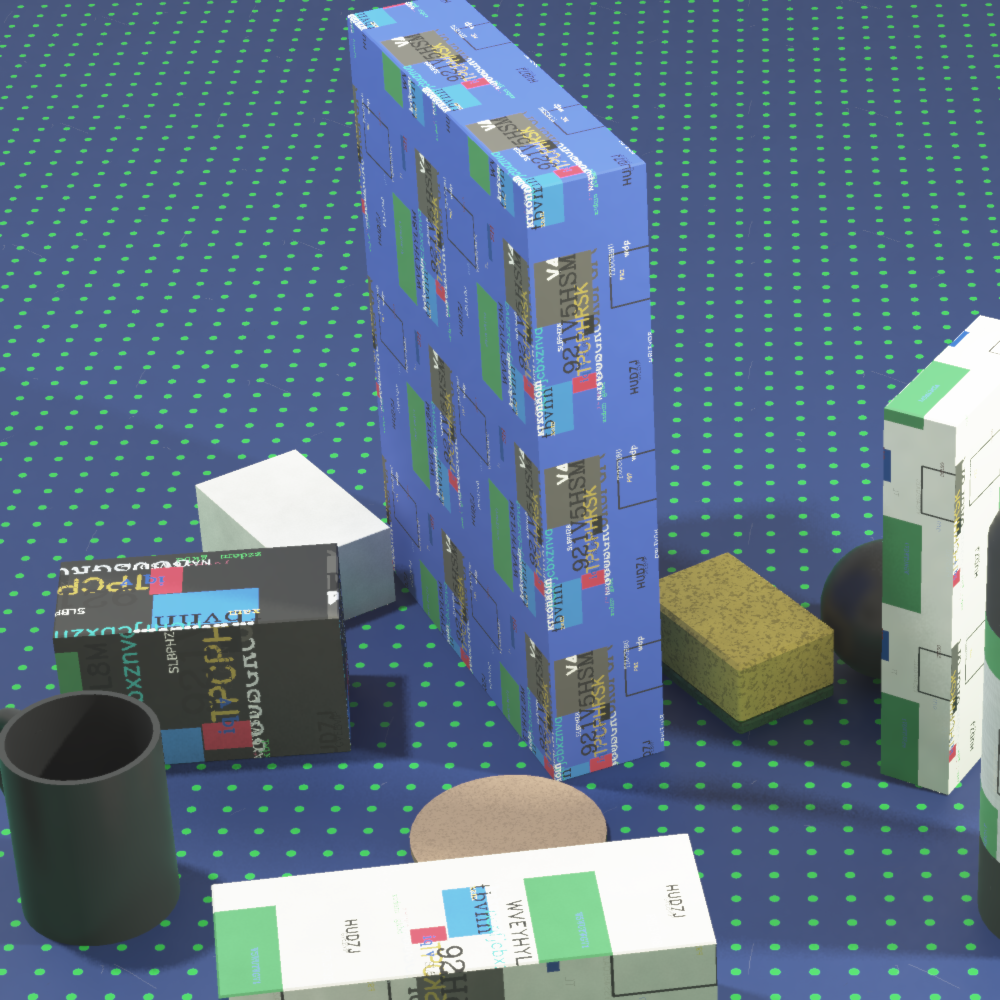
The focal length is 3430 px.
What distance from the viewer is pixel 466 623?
1.64m

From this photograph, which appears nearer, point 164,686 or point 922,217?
point 164,686

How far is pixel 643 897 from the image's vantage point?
137.1cm

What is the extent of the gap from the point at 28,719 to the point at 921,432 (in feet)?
1.32

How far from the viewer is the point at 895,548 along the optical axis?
1.49m

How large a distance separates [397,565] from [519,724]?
0.505 ft

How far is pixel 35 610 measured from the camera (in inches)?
67.49

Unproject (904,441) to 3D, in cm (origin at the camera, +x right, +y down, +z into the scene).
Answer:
(17.2, -2.5, 146.3)

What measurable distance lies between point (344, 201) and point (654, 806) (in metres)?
0.65

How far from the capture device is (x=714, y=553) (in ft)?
5.67

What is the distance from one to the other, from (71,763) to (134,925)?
0.262ft

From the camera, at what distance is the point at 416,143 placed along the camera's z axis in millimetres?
1526

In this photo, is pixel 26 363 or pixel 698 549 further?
pixel 26 363

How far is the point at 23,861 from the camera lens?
1.48 metres

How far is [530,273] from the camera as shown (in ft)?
4.69

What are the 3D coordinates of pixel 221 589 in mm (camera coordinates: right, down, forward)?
(-128, 41, 1582)

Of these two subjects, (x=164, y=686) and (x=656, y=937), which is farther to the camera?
(x=164, y=686)
